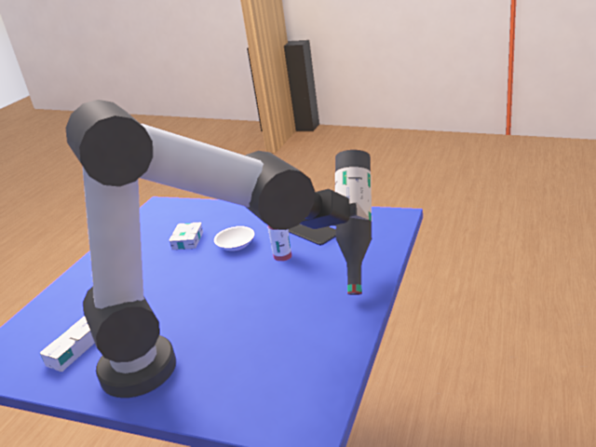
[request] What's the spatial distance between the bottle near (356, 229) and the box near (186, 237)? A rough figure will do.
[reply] It's about 0.5 meters.
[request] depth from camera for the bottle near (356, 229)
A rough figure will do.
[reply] I'd estimate 1.2 meters.
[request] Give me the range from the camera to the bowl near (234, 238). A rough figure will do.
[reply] It's 1.5 meters away.
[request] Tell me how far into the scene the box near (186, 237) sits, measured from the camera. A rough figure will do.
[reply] Estimated at 1.5 meters.
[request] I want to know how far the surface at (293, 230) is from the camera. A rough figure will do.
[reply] About 1.5 meters from the camera.
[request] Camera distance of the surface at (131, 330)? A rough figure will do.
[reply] Around 1.0 meters.
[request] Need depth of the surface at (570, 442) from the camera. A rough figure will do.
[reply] Roughly 1.7 meters from the viewpoint.
